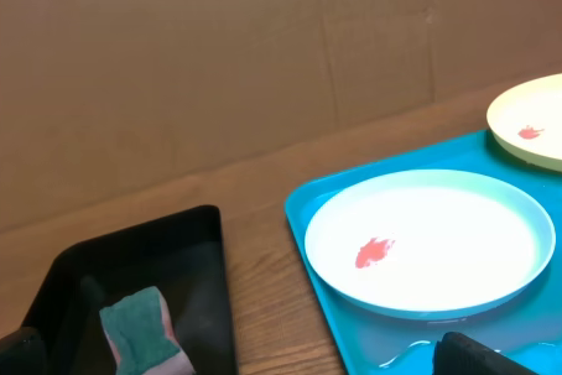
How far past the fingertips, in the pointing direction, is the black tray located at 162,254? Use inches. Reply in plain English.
The along-axis distance from the fingertips to the black tray located at 162,254 works out to 11.8 inches.

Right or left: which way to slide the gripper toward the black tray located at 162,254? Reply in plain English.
Relative to the gripper, the black tray located at 162,254 is on the left.

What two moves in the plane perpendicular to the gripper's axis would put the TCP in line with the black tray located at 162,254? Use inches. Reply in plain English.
The in-plane displacement from the gripper axis to the black tray located at 162,254 amounts to 3.3 inches to the left and 6.5 inches down.

